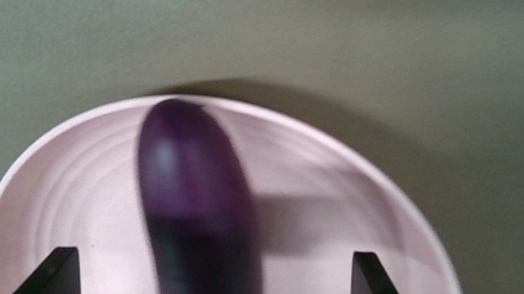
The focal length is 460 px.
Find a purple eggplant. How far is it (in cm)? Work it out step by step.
Position in the image: (194, 242)
Opposite edges: (153, 248), (257, 236)
Apparent size = sqrt((257 - 153)**2 + (248 - 236)**2) = 105 px
Actual size ~ 3.3 cm
Depth = focal length * actual size / apparent size = 460 * 3.3 / 105 = 14.5 cm
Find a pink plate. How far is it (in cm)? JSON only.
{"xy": [337, 194], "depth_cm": 16.7}
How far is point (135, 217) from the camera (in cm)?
19.0
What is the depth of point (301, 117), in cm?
17.1
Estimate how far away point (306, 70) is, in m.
0.166
